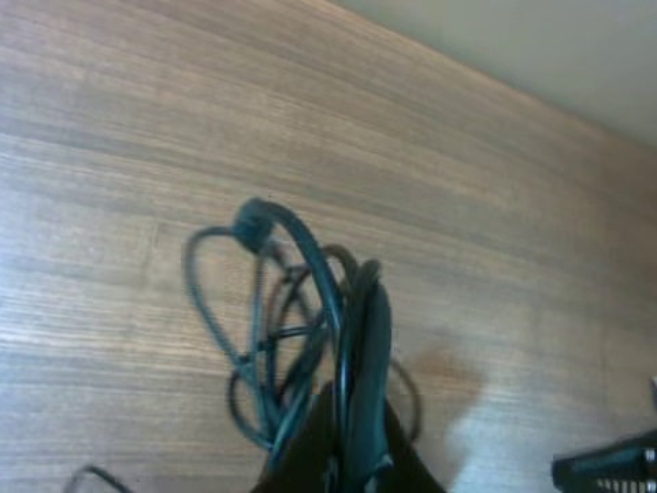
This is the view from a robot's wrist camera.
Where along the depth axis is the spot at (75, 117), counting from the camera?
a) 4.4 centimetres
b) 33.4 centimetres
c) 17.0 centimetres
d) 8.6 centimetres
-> b)
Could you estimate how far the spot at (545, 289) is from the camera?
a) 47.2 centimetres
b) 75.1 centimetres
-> a)
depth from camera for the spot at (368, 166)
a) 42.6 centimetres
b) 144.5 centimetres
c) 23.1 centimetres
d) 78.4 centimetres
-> a)
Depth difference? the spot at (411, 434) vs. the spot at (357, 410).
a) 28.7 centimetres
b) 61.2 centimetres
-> a)
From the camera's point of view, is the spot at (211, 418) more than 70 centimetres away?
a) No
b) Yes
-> a)
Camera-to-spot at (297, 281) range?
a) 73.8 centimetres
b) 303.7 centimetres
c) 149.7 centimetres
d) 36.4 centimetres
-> d)
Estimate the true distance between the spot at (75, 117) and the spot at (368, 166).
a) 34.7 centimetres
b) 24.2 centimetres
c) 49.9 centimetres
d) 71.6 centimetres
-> b)
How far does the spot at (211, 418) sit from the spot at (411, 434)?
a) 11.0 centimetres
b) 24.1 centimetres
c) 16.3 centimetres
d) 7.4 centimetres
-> c)
